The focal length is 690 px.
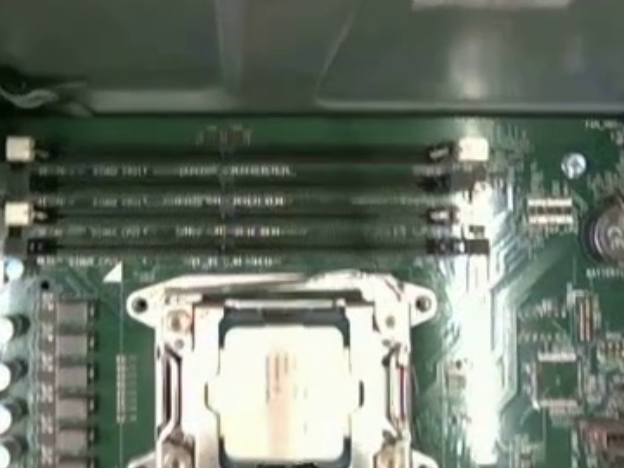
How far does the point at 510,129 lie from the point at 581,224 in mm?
40

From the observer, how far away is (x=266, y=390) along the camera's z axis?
222 millimetres

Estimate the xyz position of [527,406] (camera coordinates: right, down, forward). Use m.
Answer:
(0.072, 0.058, 0.239)

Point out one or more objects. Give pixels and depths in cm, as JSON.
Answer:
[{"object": "cpu cover", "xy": [281, 392], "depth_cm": 22.2}]

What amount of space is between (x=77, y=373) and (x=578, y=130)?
0.613ft

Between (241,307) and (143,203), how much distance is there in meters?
0.048

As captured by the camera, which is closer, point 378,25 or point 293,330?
point 378,25

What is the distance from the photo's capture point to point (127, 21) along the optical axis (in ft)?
0.479

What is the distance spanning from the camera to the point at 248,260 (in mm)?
228

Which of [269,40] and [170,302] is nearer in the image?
[269,40]

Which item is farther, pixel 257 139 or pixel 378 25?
pixel 257 139

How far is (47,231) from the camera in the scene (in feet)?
0.722

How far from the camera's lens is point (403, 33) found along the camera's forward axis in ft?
0.509

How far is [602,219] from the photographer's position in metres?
0.238

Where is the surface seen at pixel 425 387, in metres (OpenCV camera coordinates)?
(0.037, 0.051, 0.235)

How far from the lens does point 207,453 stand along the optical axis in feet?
0.723

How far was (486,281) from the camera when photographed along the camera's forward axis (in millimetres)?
238

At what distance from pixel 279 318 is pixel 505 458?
0.090 m
